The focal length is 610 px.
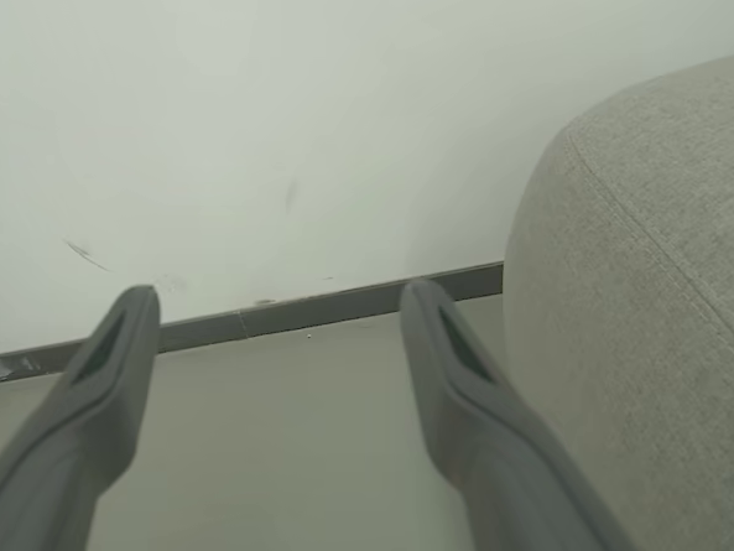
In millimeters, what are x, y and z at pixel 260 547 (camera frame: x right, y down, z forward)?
(-99, 267, 571)

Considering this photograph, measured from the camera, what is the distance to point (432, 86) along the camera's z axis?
658mm

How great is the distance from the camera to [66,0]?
1.865 feet

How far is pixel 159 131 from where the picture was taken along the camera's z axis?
0.650m

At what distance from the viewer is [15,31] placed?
57.7 cm

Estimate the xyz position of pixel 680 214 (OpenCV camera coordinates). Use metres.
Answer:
(0.139, -0.026, 0.305)

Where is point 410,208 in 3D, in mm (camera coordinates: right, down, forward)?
(50, -77, 737)

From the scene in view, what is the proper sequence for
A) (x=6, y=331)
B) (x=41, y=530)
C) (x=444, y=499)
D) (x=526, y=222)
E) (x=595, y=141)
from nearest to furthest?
(x=41, y=530)
(x=595, y=141)
(x=526, y=222)
(x=444, y=499)
(x=6, y=331)

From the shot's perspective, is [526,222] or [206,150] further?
[206,150]

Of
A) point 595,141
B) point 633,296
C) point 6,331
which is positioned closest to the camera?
point 633,296

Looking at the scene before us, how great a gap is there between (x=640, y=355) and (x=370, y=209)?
46.7 centimetres

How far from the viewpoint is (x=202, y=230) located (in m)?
0.725

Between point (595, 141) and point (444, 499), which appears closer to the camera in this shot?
point (595, 141)

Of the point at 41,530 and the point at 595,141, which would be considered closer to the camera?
the point at 41,530

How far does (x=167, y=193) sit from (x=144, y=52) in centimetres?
15.5

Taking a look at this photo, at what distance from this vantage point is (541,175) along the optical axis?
427 millimetres

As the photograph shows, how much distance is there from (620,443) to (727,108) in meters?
0.177

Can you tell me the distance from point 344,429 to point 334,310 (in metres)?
0.182

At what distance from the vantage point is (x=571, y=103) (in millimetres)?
684

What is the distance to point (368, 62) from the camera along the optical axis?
63.7 cm

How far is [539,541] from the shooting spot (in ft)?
0.230

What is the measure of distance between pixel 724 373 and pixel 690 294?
0.129 feet

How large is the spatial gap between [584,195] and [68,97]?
0.519 m
